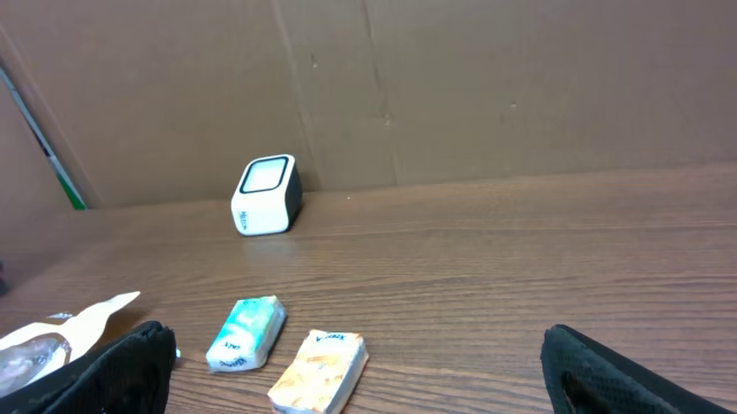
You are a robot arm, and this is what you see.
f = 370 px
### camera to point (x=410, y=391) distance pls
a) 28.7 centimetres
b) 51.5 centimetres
a)

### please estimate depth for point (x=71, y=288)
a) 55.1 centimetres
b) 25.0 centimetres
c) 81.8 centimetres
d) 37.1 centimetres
a)

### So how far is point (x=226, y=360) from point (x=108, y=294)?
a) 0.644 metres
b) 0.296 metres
b)

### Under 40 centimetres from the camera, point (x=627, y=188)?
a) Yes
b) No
b)

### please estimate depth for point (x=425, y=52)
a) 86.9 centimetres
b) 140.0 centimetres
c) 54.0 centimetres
c)

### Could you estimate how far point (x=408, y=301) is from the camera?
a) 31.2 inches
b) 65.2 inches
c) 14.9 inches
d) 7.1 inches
c)

